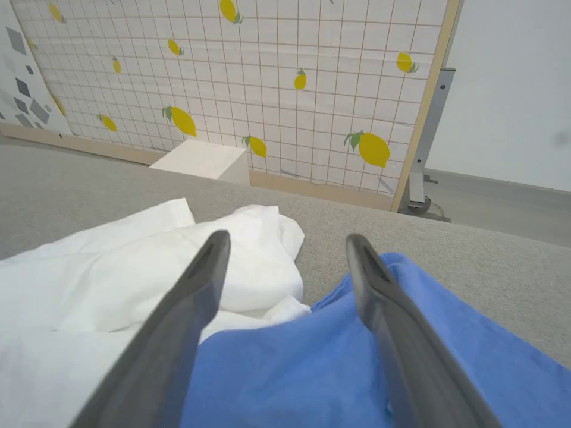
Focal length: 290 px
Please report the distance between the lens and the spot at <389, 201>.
Roughly 83.0 centimeters
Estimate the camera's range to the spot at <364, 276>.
Roughly 8.8 centimeters
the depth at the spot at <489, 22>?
Roughly 67.0 centimeters
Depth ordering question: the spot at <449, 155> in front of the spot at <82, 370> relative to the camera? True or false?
False
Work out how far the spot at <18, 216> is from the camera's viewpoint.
Roughly 30.3 centimeters
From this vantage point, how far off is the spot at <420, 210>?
Roughly 82.9 centimeters
